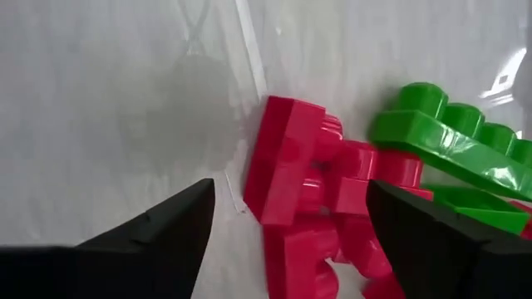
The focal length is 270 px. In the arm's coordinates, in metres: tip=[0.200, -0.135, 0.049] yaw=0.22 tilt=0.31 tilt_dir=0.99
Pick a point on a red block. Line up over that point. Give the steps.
Red block: pixel (286, 162)
Where the gripper would land: (272, 175)
Offset right in the picture ≈ 0.008 m
Offset up in the picture ≈ 0.007 m
Picture right, in the arm's axes = (cos(yaw), sin(yaw)) = (cos(0.22), sin(0.22)) = (0.976, 0.218)
Picture up, in the arm's axes = (-sin(yaw), cos(yaw)) = (-0.218, 0.976)
Move = offset right × picture right + offset up × picture up = 0.008 × (0.976, 0.218) + 0.007 × (-0.218, 0.976) = (0.006, 0.009) m
Target = tip + move = (0.200, -0.135) + (0.006, 0.009) = (0.206, -0.126) m
Distance to move = √(0.006² + 0.009²) = 0.011 m
Already lined up (within 0.02 m)? 0.011 < 0.02, so yes
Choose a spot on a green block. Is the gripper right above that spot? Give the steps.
Green block: pixel (445, 136)
Where the gripper would land: (272, 175)
Offset right in the picture ≈ 0.101 m
Offset up in the picture ≈ 0.019 m
Picture right, in the arm's axes = (cos(yaw), sin(yaw)) = (cos(0.22), sin(0.22)) = (0.976, 0.218)
Picture up, in the arm's axes = (-sin(yaw), cos(yaw)) = (-0.218, 0.976)
Move = offset right × picture right + offset up × picture up = 0.101 × (0.976, 0.218) + 0.019 × (-0.218, 0.976) = (0.094, 0.041) m
Target = tip + move = (0.200, -0.135) + (0.094, 0.041) = (0.294, -0.094) m
Distance to move = √(0.094² + 0.041²) = 0.103 m
Lined up (within 0.02 m)? 0.103 ≥ 0.02, so no
